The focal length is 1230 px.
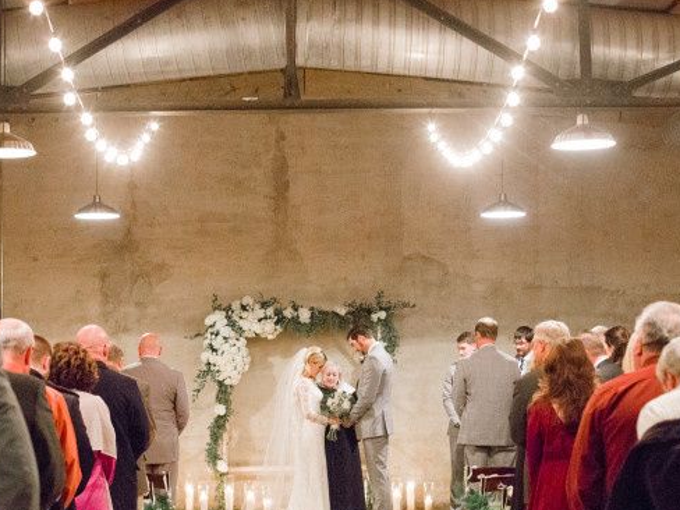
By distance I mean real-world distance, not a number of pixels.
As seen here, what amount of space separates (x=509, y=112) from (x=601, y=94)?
0.91m

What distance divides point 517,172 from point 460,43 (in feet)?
7.84

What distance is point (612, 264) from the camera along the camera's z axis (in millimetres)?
12654

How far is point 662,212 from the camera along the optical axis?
12.7 metres

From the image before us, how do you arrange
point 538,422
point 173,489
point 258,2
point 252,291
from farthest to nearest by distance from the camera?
point 252,291
point 258,2
point 173,489
point 538,422

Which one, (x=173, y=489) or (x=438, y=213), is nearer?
(x=173, y=489)

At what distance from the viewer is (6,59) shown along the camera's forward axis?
10.3 meters

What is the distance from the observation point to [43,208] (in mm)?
12477

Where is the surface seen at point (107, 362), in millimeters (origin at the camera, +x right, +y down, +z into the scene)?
(-1279, 595, 6737)

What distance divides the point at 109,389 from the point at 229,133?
21.4 feet

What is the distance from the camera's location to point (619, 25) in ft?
34.0

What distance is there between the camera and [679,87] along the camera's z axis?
35.0 ft

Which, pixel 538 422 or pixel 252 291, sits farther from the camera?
pixel 252 291

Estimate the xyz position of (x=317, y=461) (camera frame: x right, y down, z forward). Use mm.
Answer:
(-185, 1665, 9872)

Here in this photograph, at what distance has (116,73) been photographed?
35.2 ft

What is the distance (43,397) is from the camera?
12.4ft

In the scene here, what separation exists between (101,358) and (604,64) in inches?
220

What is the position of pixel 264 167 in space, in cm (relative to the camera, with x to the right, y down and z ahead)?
(-78, -89, 1259)

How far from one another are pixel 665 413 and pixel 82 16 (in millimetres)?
7830

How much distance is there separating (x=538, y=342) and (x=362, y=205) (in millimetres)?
6387

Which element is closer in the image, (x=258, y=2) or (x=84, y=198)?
(x=258, y=2)

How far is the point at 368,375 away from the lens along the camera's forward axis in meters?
9.65

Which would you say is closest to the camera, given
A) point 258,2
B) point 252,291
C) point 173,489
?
point 173,489
